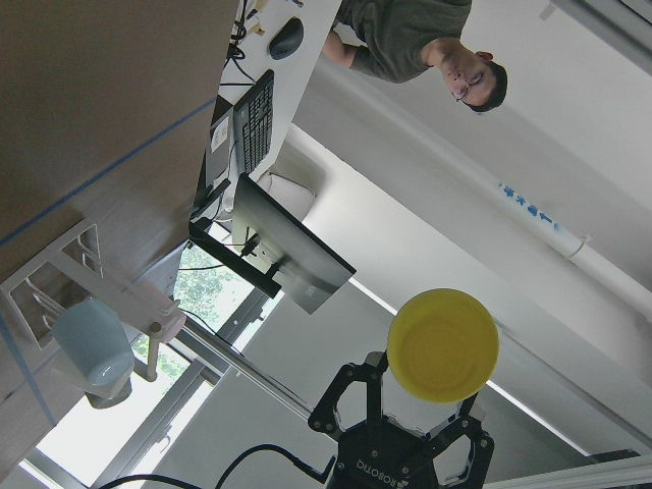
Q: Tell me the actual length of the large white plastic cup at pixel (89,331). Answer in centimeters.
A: 10.2 cm
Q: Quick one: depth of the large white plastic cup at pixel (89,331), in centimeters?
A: 55.7 cm
